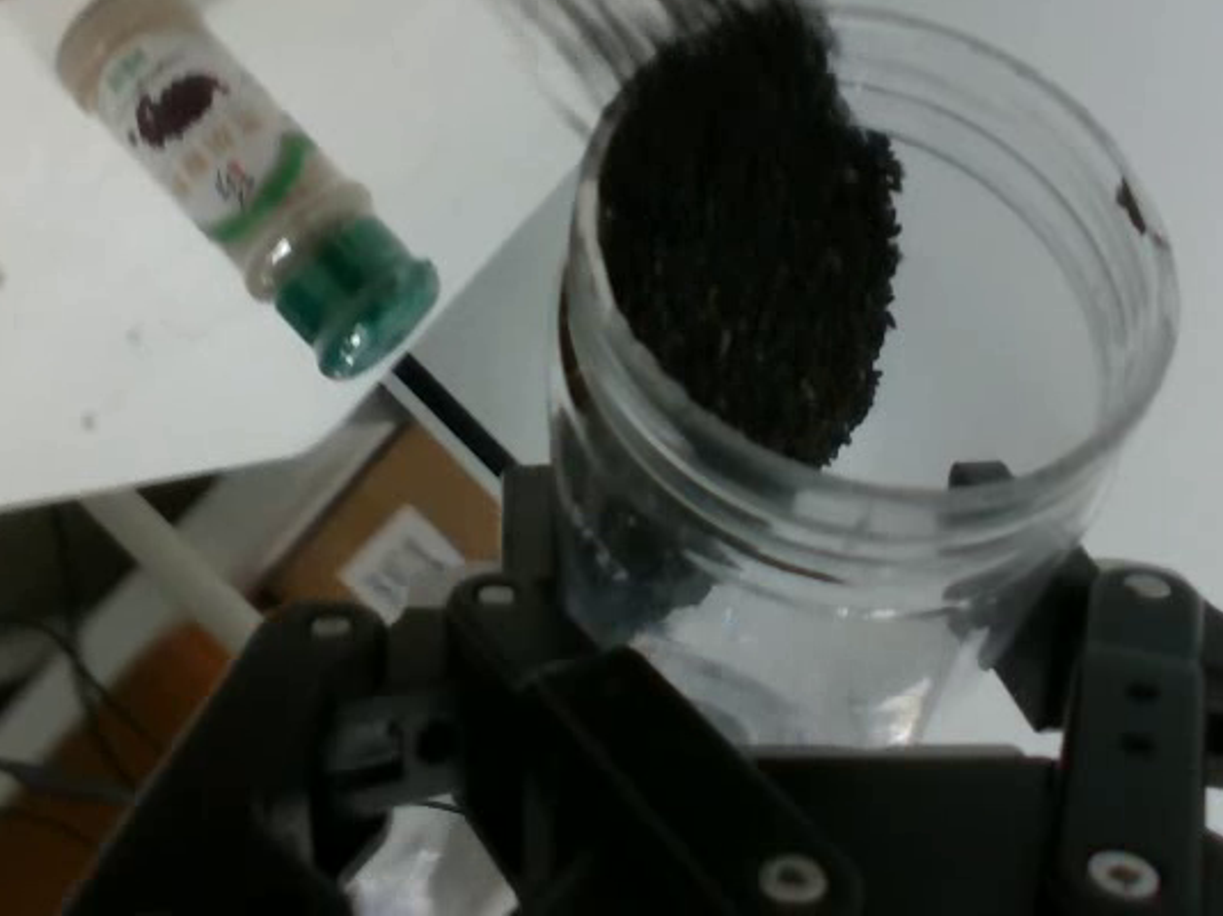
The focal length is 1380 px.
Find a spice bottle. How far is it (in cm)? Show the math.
Location: (143, 67)
Edge pixels: (92, 3), (400, 342)
Apparent size = sqrt((400 - 92)**2 + (342 - 3)**2) = 458 px
Real size ~ 10.8 cm
Depth = focal length * real size / apparent size = 1380 * 10.8 / 458 = 32.5 cm
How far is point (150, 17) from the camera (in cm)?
33.3
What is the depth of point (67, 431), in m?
0.508
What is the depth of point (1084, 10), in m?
0.784
